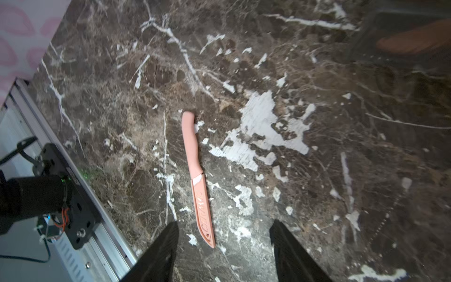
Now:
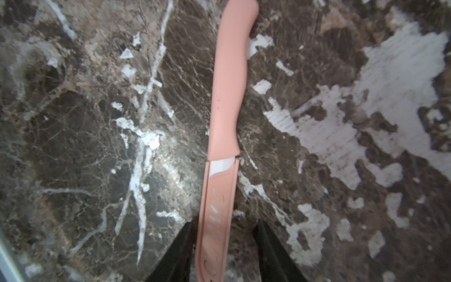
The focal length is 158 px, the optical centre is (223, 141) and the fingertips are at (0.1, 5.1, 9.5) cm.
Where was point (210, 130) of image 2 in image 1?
[189, 166]
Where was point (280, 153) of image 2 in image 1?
[220, 165]
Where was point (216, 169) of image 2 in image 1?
[195, 181]
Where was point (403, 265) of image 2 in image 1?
[294, 201]
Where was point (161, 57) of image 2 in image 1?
[166, 144]
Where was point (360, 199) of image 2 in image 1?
[261, 174]
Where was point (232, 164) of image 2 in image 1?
[201, 177]
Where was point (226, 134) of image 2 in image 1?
[194, 165]
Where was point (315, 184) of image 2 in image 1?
[238, 174]
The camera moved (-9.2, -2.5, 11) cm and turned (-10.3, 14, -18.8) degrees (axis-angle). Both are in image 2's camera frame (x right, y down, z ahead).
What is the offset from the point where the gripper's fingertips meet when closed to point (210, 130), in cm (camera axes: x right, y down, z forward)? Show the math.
Match in image 1: (189, 166)
Lens distortion: small
With the camera's turn undone = (189, 166) rotated by (10.3, -14, 18.8) degrees = (144, 119)
Disparity in x = 144 - 210 = -66 px
Pixels from centre = 144 - 223 = -79 px
Depth = (focal length * move right - pixels from centre * move ahead) / disparity = (158 * (-9.2) - (-79) * 11) / (-66) = (-1453.6 - (-869)) / (-66) = -584.6 / (-66) = 8.9 cm
Right of the camera = (x - centre x) * depth / focal length = (210 - 223) * 8.9 / 158 = -0.7 cm
Down from the camera = (y - centre y) * depth / focal length = (130 - 141) * 8.9 / 158 = -0.6 cm
From the fingertips = (right, down, depth) - fingertips = (-0.7, -0.6, 8.9) - (0.1, 5.1, 9.5) = (-0.8, -5.7, -0.6) cm
If I closed now, would that point be between the fingertips? no
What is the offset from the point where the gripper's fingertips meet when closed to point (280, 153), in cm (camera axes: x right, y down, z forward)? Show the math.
Match in image 1: (220, 165)
Lens distortion: small
With the camera's turn undone = (220, 165) rotated by (10.3, -14, 18.8) degrees = (178, 128)
Disparity in x = 178 - 280 = -102 px
Pixels from centre = 178 - 223 = -45 px
Depth = (focal length * move right - pixels from centre * move ahead) / disparity = (158 * (-9.2) - (-45) * 11) / (-102) = (-1453.6 - (-495)) / (-102) = -958.6 / (-102) = 9.4 cm
Right of the camera = (x - centre x) * depth / focal length = (280 - 223) * 9.4 / 158 = 3.4 cm
Down from the camera = (y - centre y) * depth / focal length = (153 - 141) * 9.4 / 158 = 0.7 cm
From the fingertips = (right, down, depth) - fingertips = (3.4, 0.7, 9.4) - (0.1, 5.1, 9.5) = (3.3, -4.4, -0.1) cm
If I closed now, would that point be between the fingertips? no
